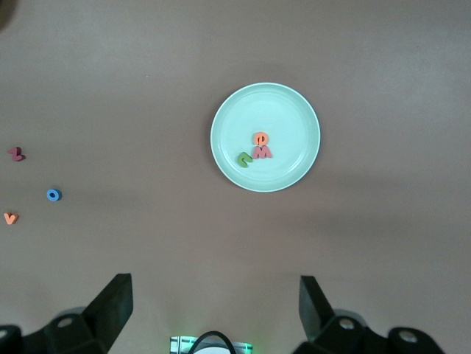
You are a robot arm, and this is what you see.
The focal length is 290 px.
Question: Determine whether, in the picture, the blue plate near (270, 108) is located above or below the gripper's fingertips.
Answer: above

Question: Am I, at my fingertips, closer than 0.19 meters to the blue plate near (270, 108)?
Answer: no

